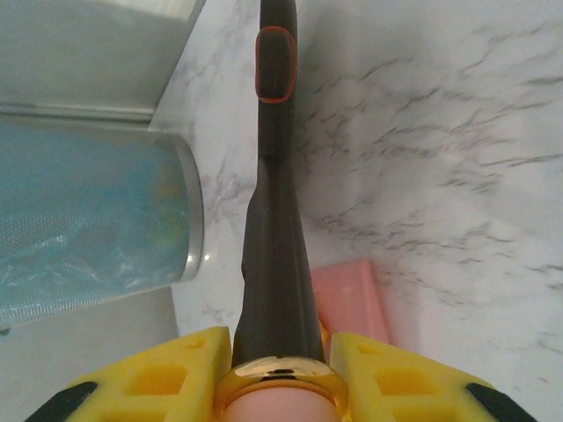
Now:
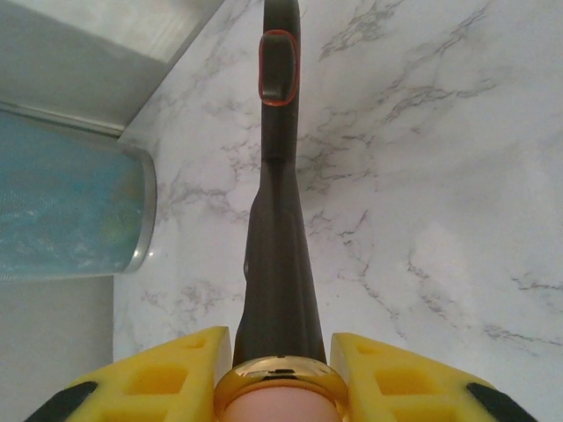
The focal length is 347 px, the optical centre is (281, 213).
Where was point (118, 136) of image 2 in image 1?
[148, 122]
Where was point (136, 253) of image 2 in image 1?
[189, 261]
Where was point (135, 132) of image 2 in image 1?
[166, 114]
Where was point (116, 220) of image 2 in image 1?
[159, 228]
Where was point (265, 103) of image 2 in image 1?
moved
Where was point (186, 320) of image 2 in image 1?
hidden
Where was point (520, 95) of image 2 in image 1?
out of view
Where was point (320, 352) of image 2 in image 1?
on the gripper
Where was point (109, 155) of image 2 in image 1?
[138, 149]
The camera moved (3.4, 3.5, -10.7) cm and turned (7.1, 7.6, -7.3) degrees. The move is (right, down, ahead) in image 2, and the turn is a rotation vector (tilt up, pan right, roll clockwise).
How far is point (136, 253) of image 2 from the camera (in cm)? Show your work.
In image 1: (189, 261)
Lens distortion: small
Without the rotation = (189, 261) rotated by (-7.1, -7.6, 7.3) degrees = (126, 293)
Disparity in y = 293 - 253 = 40 px
Pixels from centre = 293 - 213 = 80 px
Depth = (focal length * move down - pixels from centre * move ahead) / disparity = (347 * 3.5 - 80 * (-10.7)) / 40 = (1214.5 - (-856)) / 40 = 2070.5 / 40 = 51.8 cm
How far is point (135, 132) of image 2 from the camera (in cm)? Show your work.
In image 1: (166, 114)
Lens distortion: small
Without the rotation = (166, 114) rotated by (-7.1, -7.6, 7.3) degrees = (128, 138)
Disparity in x = 128 - 135 = -7 px, too small to triangulate
Depth by eye ≈ 62.2 cm
